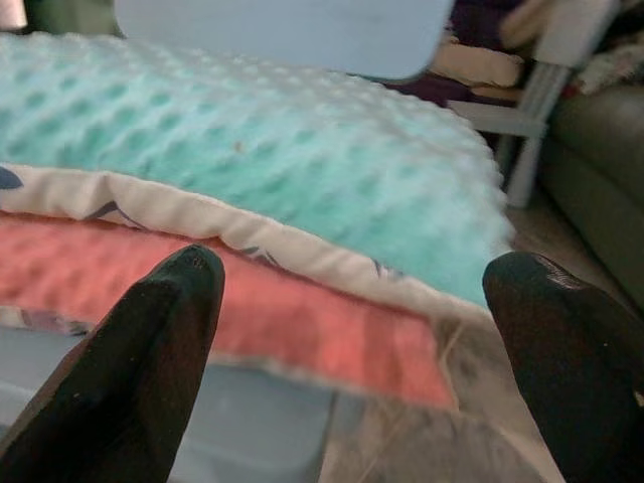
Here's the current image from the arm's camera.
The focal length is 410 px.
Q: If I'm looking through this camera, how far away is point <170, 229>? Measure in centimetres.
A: 22.0 centimetres
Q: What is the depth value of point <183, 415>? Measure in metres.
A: 0.078 metres
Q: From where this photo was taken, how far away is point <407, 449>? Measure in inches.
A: 23.9 inches
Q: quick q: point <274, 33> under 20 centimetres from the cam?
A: no
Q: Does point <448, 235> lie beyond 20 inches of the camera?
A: no
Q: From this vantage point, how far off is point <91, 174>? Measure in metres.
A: 0.212 metres
